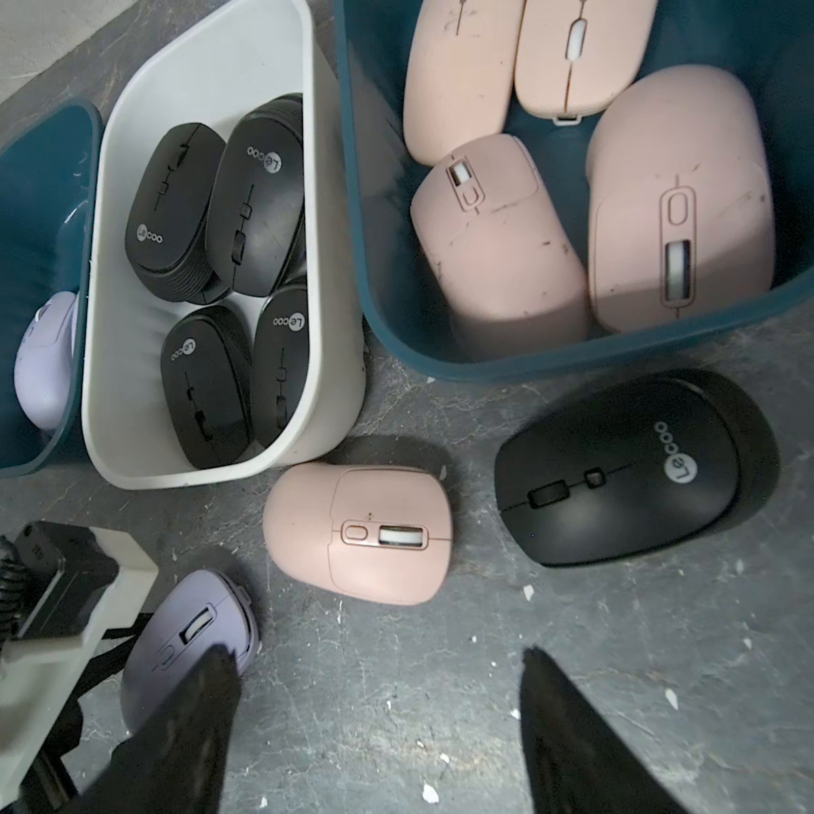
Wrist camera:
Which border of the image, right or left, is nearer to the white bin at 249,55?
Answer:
left
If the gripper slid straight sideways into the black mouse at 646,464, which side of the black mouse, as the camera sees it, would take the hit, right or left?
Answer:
left
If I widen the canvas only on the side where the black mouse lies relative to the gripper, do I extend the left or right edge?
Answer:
right
